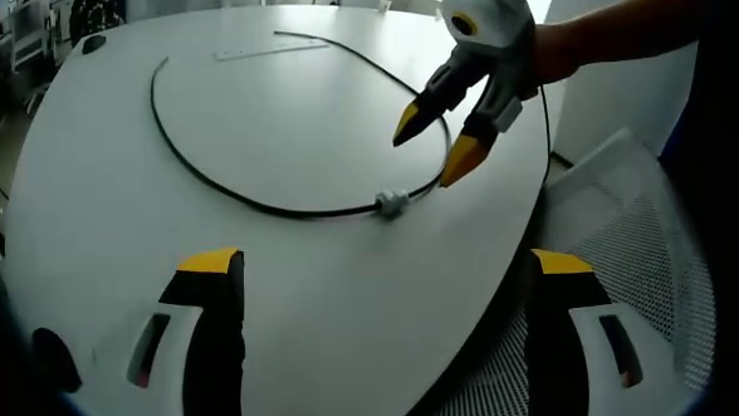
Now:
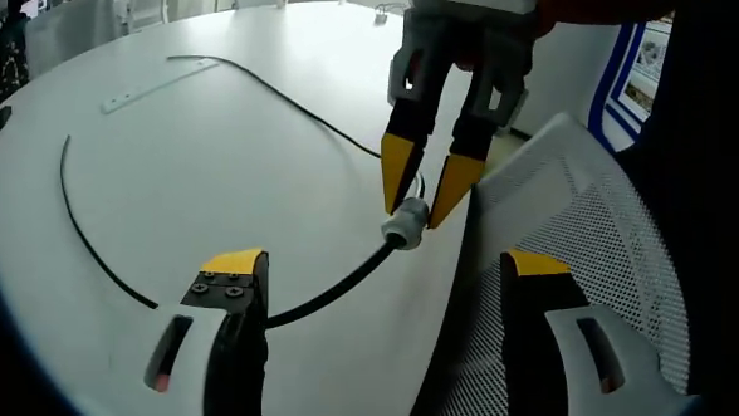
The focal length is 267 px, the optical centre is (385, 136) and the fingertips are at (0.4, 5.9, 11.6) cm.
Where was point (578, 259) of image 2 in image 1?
[627, 264]
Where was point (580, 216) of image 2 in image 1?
[631, 219]
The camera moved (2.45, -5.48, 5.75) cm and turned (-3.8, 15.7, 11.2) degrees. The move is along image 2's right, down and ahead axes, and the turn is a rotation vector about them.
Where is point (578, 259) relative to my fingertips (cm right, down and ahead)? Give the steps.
In image 1: (627, 264)
Lens distortion: too large to triangulate
Depth ≈ 16.0 cm
Right of the camera ≈ 16.0 cm
Down from the camera ≈ 10.2 cm
Offset = (right, down, depth) - fingertips = (16.0, 10.2, 16.0) - (0.4, 5.9, 11.6) = (15.6, 4.3, 4.4) cm
Would the fingertips close on that exact spot? no
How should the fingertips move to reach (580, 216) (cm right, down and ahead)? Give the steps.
In image 1: (631, 219)
Lens distortion: too large to triangulate
Depth ≈ 18.7 cm
Right of the camera ≈ 17.7 cm
Down from the camera ≈ 7.3 cm
Offset = (right, down, depth) - fingertips = (17.7, 7.3, 18.7) - (0.4, 5.9, 11.6) = (17.3, 1.4, 7.1) cm
Would the fingertips close on that exact spot? no
